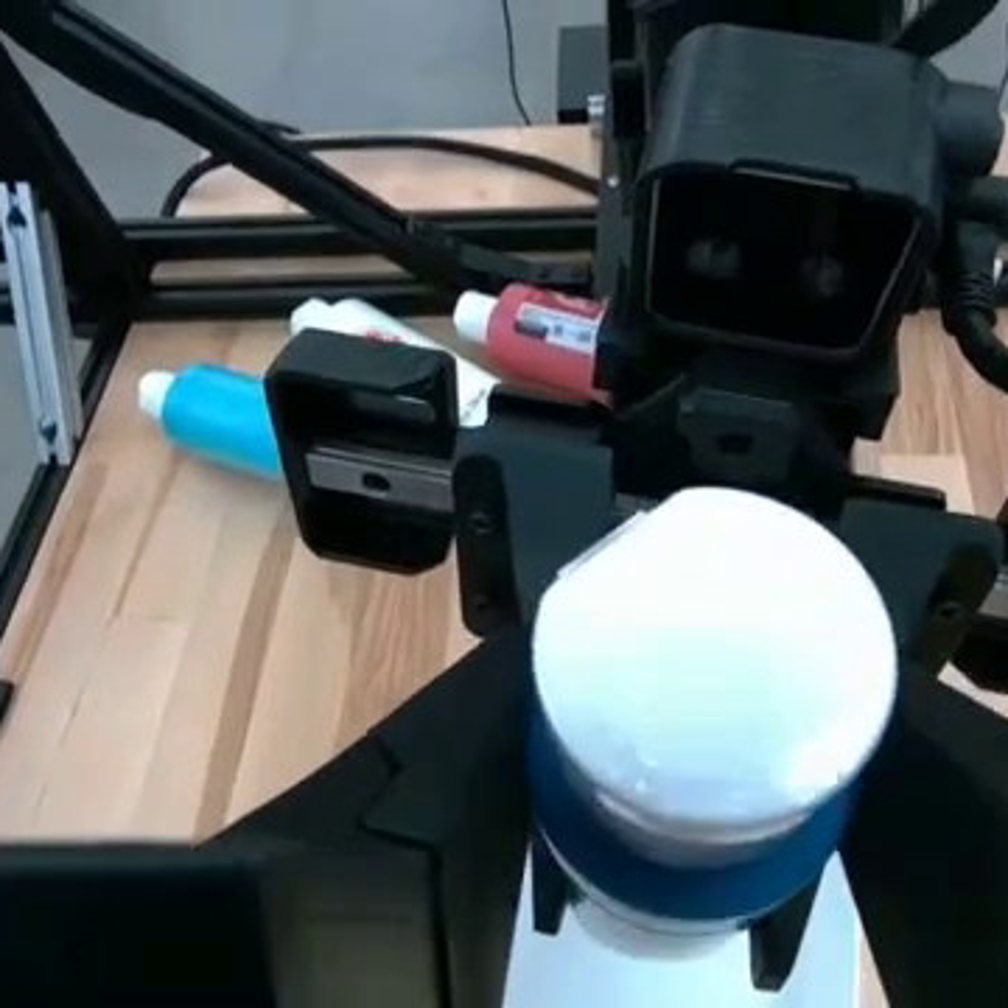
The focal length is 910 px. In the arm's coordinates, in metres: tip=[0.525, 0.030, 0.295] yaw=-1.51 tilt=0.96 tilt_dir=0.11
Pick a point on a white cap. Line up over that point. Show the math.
White cap: at (718, 659)
Where the gripper would land: (670, 987)
Gap right in the picture ≈ 0.002 m
Gap up in the picture ≈ -0.018 m (measured in the arm's xy plane; from this camera angle, the point appears above the landing spot)
Picture right, in the arm's axes = (cos(yaw), sin(yaw)) = (cos(-1.51), sin(-1.51)) = (0.061, -0.998)
Picture up, in the arm's axes = (-sin(yaw), cos(yaw)) = (0.998, 0.061)
Move = gap right × picture right + gap up × picture up = 0.002 × (0.061, -0.998) + (-0.018) × (0.998, 0.061) = (-0.018, -0.003) m
Target = tip + move = (0.525, 0.030) + (-0.018, -0.003) = (0.507, 0.027) m
Length of the move = √((-0.018)² + (-0.003)²) = 0.018 m
Lined up already (within 0.02 m)? 0.018 < 0.02, so yes
